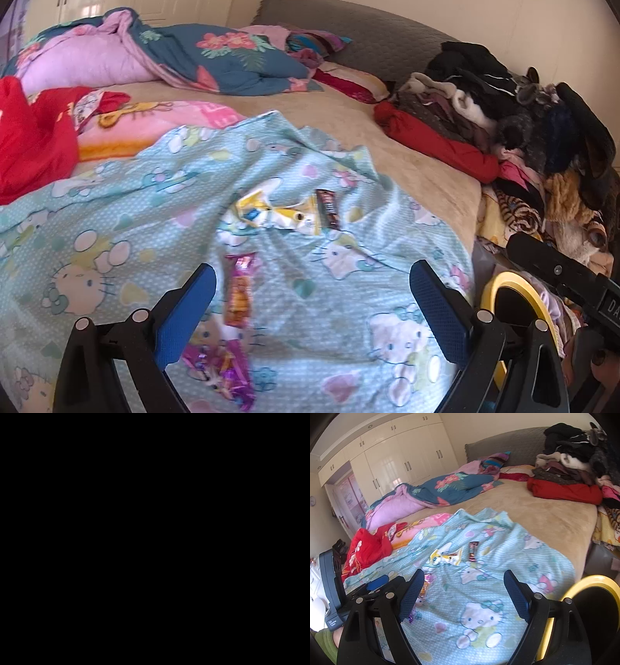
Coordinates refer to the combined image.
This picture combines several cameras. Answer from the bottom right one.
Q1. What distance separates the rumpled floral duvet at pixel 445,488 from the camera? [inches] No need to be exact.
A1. 34 in

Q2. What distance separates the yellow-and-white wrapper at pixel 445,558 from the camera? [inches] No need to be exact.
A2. 14 in

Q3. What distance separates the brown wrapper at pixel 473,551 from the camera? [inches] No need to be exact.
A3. 14 in

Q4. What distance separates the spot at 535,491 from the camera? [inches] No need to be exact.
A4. 23 in

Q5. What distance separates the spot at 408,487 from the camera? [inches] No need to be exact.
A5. 42 in

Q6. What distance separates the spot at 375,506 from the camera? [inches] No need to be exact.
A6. 37 in

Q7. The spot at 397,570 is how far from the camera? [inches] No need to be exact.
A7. 16 in

